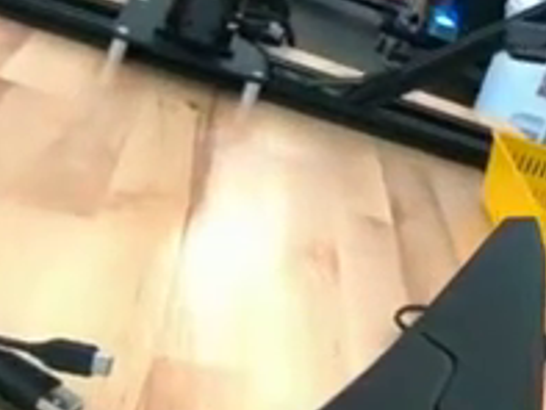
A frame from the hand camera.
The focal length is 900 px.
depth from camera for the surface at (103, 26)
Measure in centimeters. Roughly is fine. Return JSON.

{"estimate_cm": 75}

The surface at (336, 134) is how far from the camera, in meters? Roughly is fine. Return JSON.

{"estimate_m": 0.75}

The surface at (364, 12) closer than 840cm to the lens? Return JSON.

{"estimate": true}

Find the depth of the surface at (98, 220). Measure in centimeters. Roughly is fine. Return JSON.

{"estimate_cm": 51}

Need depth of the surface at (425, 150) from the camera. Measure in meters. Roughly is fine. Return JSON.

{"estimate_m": 0.79}

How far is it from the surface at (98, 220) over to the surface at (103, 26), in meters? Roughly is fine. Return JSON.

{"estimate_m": 0.28}

